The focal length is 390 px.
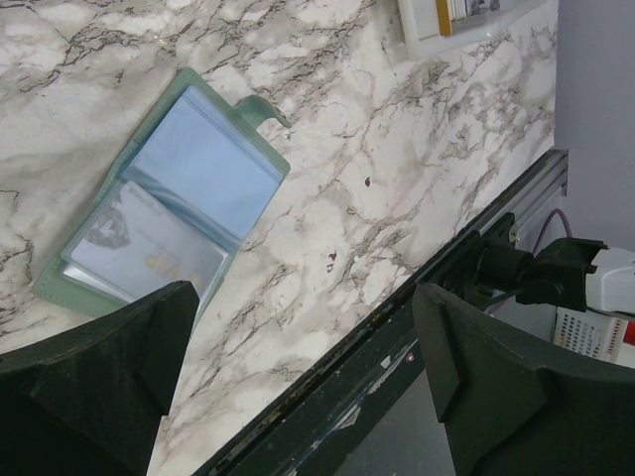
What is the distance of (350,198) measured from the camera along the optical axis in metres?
0.366

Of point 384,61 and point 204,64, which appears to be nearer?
point 204,64

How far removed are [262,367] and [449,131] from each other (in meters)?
0.331

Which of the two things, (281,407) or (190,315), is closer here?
(190,315)

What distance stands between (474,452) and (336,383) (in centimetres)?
33.7

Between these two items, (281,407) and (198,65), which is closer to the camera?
(198,65)

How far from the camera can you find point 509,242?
615mm

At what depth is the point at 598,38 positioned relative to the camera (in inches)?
22.10

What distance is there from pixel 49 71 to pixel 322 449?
409 mm

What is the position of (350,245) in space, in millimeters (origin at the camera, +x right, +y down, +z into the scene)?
(29, 3, 381)

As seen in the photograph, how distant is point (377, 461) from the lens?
1.651 feet

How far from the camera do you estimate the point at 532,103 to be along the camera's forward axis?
22.80 inches

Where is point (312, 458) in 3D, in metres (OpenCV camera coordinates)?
(-0.009, 0.230, 0.411)

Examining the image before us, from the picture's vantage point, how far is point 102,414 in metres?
0.089

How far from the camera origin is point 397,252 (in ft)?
1.425

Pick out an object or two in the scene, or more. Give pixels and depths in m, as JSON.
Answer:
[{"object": "card holder", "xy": [169, 208], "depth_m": 0.243}]

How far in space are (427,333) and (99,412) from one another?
10.3 cm

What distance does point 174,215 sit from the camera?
0.806 ft
